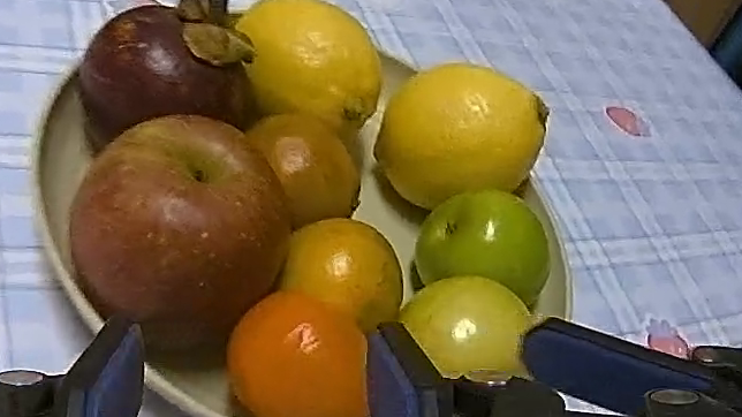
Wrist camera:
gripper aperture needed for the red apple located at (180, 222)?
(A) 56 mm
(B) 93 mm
A
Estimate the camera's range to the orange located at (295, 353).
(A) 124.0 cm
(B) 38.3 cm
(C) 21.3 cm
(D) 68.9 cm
C
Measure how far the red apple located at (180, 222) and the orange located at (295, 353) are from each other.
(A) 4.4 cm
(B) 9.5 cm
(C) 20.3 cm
A
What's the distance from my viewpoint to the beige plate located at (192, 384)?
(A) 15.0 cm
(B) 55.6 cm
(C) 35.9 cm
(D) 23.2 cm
D
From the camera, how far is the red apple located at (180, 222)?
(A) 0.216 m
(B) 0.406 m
A
